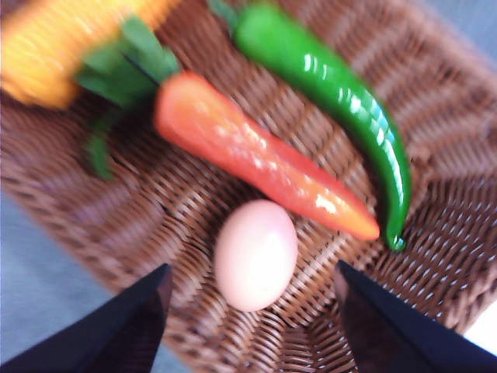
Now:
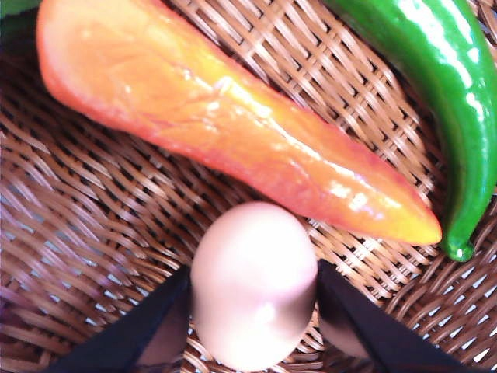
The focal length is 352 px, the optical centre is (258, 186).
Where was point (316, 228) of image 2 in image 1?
[302, 228]
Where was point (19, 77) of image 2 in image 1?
[129, 129]
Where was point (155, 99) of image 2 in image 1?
[210, 134]
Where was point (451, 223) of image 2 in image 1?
[387, 222]
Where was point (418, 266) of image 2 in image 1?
[372, 258]
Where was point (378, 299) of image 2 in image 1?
hidden
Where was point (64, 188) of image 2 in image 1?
[144, 194]
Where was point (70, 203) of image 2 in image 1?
[148, 202]
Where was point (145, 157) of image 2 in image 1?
[195, 179]
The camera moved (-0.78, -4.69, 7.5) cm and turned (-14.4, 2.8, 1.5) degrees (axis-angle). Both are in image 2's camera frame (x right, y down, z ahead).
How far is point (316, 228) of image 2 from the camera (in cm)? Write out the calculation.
Match in image 1: (302, 228)
Lens distortion: small
Without the rotation = (302, 228) rotated by (14.4, -2.8, -1.5) degrees = (285, 138)
Disparity in y = 138 − 228 = -90 px
Pixels from centre = 138 − 186 = -48 px
Depth = (focal length × move down − pixels from centre × move ahead) ÷ disparity = (352 × (-4.69) − (-48) × 7.5) ÷ (-90) = (-1650.88 − (-360)) ÷ (-90) = -1290.88 ÷ (-90) = 14.3 cm
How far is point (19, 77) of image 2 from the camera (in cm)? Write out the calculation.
Match in image 1: (129, 129)
Lens distortion: small
Without the rotation = (129, 129) rotated by (14.4, -2.8, -1.5) degrees = (95, 34)
Disparity in x = 95 − 19 = 76 px
Pixels from centre = 95 − 258 = -163 px
Depth = (focal length × move right − pixels from centre × move ahead) ÷ disparity = (352 × (-0.78) − (-163) × 7.5) ÷ 76 = (-274.56 − (-1222.5)) ÷ 76 = 947.94 ÷ 76 = 12.5 cm
